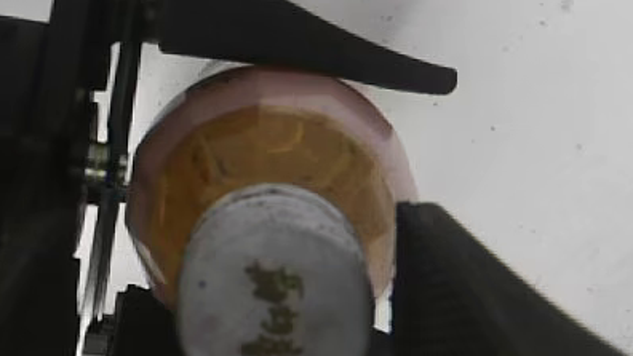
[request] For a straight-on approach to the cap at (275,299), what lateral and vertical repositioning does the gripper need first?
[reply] Right by 0.005 m, down by 0.001 m.
